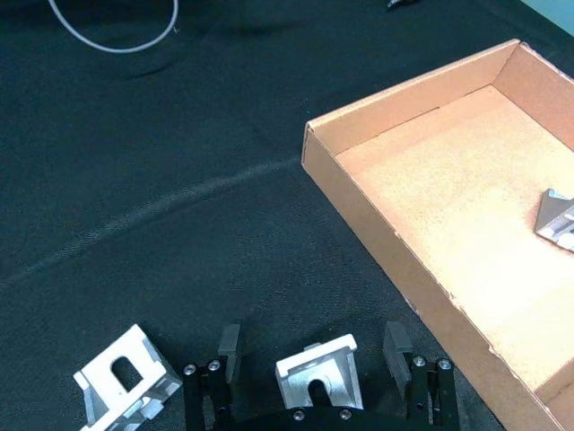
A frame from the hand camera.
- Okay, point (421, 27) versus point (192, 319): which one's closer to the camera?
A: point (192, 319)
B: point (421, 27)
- A
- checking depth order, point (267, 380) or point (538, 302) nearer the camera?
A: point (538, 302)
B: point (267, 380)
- B
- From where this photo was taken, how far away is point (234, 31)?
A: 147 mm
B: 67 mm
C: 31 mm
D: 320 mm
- D
